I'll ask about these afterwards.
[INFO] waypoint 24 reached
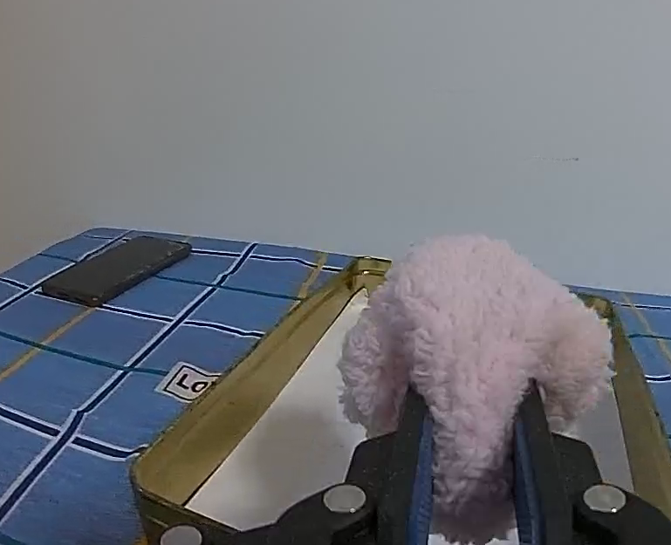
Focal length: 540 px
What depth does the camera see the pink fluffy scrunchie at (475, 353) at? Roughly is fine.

10 centimeters

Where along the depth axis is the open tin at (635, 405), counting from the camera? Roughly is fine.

22 centimeters

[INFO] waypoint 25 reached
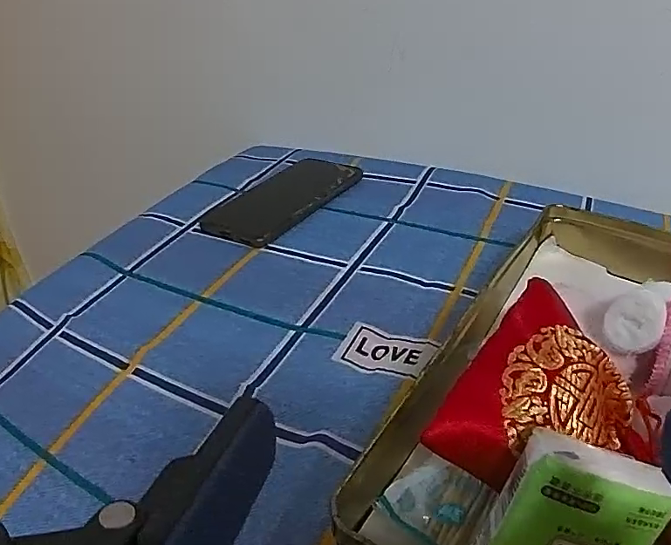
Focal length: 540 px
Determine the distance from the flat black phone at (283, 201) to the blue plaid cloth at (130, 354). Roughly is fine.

18 centimeters

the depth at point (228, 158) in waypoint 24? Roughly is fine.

53 centimeters

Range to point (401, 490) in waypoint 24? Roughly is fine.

8 centimeters

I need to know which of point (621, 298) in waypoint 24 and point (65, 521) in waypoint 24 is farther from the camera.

point (621, 298) in waypoint 24

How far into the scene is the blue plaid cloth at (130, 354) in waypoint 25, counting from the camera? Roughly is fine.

28 centimeters

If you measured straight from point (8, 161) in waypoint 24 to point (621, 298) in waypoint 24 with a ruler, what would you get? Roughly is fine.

73 centimeters

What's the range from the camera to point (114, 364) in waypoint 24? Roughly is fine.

31 centimeters

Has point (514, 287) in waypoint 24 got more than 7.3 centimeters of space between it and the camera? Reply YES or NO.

YES

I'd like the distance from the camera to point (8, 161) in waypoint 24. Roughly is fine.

59 centimeters

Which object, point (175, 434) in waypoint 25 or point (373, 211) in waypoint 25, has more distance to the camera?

point (373, 211) in waypoint 25

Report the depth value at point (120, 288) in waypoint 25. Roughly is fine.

33 centimeters

